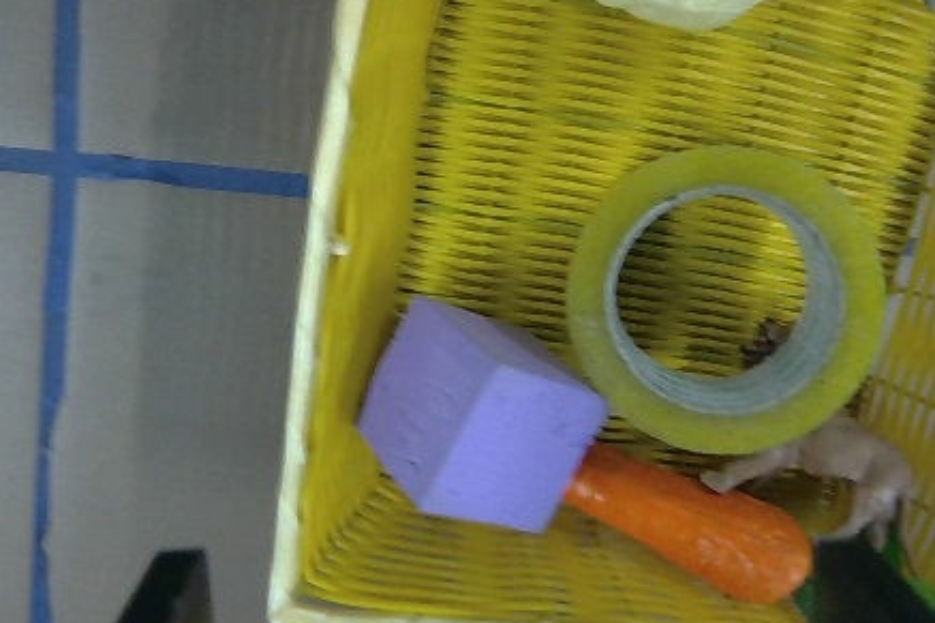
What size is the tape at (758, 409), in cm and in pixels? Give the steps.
True size ≈ 11.0 cm
Edges: (568, 300), (884, 300)
Size in pixels = 884 - 568 = 316 px
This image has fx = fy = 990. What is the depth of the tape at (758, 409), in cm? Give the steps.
Depth = focal length * true size / size in pixels = 990 * 11.0 / 316 = 34.5 cm
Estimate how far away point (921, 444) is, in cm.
41.9
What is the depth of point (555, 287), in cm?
42.2
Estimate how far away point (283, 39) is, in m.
0.389
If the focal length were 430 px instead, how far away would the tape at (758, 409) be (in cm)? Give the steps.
Depth = focal length * true size / size in pixels = 430 * 11.0 / 316 = 15.0 cm
